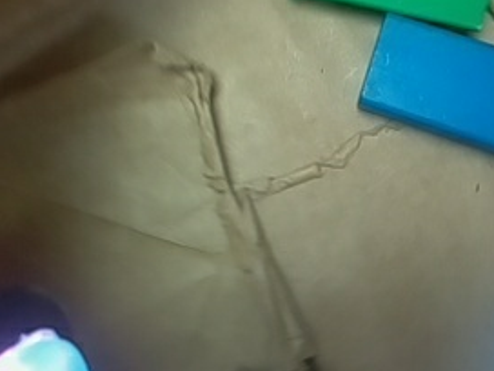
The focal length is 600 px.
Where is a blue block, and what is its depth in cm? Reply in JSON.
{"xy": [484, 95], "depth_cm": 17.8}
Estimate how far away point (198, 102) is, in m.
0.186
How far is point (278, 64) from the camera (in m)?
0.194
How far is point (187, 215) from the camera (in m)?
0.185
